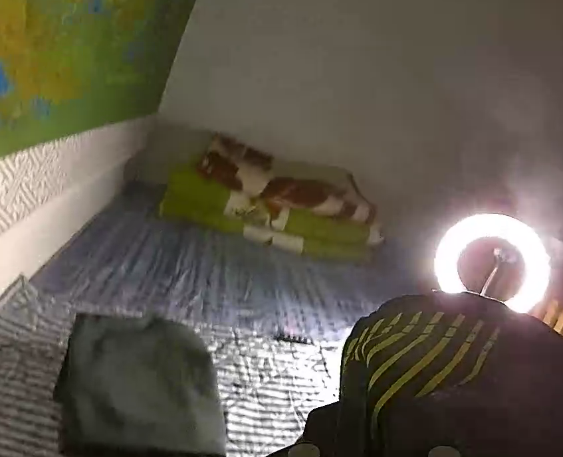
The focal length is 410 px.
**For the log: distance between the surface at 558,123 and the surface at 372,63?**
~1.12 meters

**I need to know: is the surface at 96,199 over 3 meters from the camera? Return a boolean.**
False

**Need depth of the surface at 372,63 from the camera.**
Estimated at 1.86 meters.

**Judging from the image, how far is the surface at 96,199 from the surface at 441,188?**
Estimated: 1.65 meters.

